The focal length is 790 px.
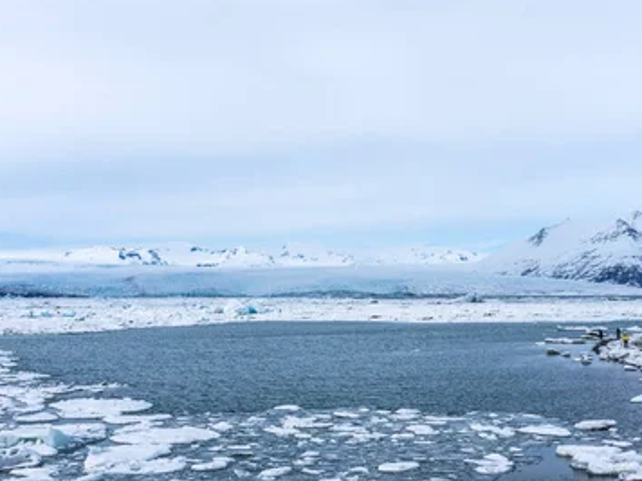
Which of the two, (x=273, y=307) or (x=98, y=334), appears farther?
(x=273, y=307)

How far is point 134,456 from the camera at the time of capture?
14.3 meters

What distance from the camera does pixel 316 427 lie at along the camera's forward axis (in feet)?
55.9

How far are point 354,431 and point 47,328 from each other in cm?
3821

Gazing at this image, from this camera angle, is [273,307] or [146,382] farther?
[273,307]

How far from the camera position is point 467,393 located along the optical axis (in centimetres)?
2180

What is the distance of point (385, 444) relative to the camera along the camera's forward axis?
15.2 m

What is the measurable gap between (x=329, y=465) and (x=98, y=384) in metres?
13.3

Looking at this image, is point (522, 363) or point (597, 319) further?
point (597, 319)

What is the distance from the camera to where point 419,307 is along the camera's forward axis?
73.1 metres

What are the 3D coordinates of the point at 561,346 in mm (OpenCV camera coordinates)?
(10835, 4798, 34712)

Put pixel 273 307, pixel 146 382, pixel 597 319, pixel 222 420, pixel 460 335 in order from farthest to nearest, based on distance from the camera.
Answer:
pixel 273 307 > pixel 597 319 > pixel 460 335 > pixel 146 382 > pixel 222 420

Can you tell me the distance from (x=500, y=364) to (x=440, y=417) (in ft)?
35.6

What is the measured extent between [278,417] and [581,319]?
1657 inches

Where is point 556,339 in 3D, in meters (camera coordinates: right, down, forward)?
(11.76, 4.97, 38.58)

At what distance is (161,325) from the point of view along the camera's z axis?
54064 millimetres

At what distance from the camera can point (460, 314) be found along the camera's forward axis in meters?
60.6

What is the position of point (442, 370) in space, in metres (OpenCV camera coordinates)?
(4.27, 4.56, 27.18)

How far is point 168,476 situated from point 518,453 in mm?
6318

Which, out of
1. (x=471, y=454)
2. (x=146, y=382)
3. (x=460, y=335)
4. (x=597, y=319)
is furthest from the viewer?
(x=597, y=319)

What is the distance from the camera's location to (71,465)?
45.5ft

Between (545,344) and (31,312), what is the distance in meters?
42.6

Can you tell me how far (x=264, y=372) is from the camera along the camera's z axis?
27377 mm
